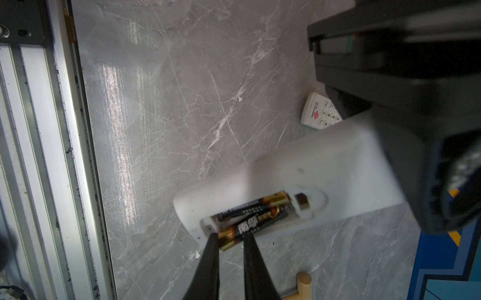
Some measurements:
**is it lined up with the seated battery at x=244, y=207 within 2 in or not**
yes

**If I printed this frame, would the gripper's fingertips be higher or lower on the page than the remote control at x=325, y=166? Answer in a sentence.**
In the frame, the gripper's fingertips appear lower than the remote control at x=325, y=166.

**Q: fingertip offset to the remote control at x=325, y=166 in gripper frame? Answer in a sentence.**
It's 1.6 in right, 1.8 in up and 0.0 in forward.

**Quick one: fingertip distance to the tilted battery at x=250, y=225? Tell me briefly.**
My estimate: 0.5 in.

